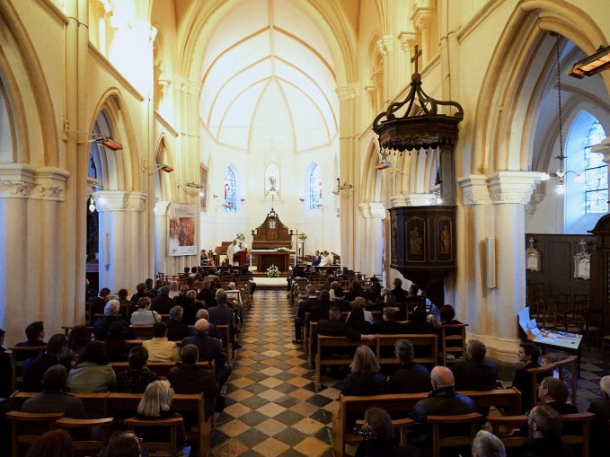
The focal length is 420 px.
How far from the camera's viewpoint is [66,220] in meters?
7.83

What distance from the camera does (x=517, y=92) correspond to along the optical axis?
7.40 m

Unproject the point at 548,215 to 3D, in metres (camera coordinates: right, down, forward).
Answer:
(7.82, -0.45, 13.64)

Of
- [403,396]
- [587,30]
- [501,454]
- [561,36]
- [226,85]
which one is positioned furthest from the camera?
[226,85]

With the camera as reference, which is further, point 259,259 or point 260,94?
point 260,94

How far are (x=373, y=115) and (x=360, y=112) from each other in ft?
3.71

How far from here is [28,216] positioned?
23.3 ft

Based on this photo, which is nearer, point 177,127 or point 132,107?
point 132,107

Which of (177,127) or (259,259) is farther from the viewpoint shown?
(259,259)

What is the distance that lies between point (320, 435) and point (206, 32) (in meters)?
17.3

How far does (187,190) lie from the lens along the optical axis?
734 inches

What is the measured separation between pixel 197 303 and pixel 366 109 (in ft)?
40.0

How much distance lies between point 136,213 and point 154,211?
2.24 meters

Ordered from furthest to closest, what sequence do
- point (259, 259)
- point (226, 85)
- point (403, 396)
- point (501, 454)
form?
point (226, 85)
point (259, 259)
point (403, 396)
point (501, 454)

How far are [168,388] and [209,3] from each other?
17.5 metres

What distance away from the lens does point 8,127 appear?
694 centimetres

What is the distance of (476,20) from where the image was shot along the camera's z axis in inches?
304

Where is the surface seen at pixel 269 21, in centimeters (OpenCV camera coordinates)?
(-181, -1058, 2109)

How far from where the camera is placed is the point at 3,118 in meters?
6.93

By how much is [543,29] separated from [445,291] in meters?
5.11

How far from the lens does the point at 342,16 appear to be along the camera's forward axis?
17261 millimetres

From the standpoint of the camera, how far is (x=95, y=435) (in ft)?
12.8

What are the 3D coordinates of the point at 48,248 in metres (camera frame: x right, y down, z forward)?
(-4.53, 0.34, 7.38)
